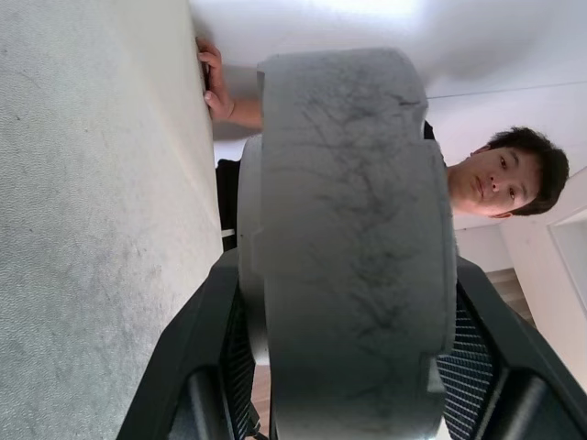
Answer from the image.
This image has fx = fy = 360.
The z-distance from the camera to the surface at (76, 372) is 144 mm.
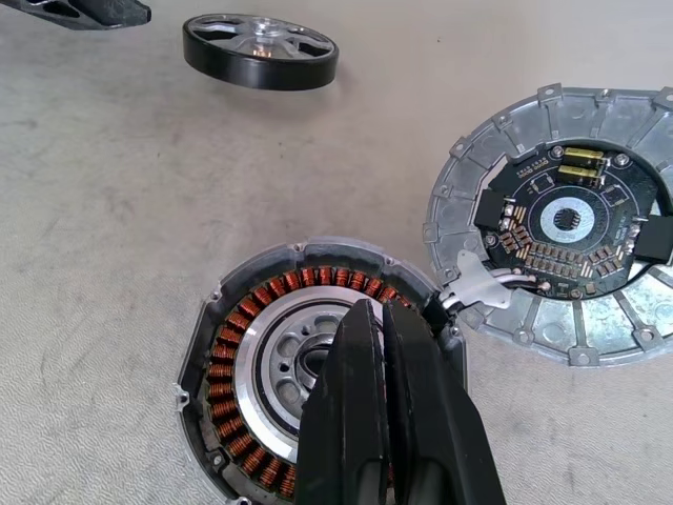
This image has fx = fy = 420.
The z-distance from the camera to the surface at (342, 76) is 263 mm.
